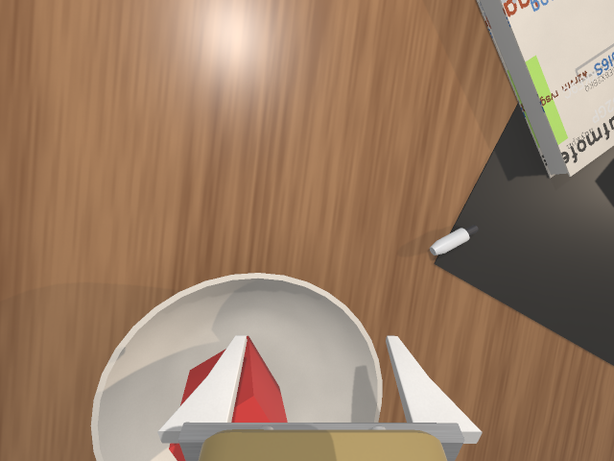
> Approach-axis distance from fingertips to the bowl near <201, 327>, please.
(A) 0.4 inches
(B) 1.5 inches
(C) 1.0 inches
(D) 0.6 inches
B
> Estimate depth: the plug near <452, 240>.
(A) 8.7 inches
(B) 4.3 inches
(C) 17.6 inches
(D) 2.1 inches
A
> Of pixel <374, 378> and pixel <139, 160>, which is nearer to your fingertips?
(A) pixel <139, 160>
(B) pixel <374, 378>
B
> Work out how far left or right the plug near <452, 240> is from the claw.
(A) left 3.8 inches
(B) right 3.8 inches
B
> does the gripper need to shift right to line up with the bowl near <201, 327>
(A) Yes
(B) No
B
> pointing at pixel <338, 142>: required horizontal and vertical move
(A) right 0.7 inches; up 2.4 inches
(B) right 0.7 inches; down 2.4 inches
A
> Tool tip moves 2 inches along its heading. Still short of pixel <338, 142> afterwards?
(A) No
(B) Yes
B
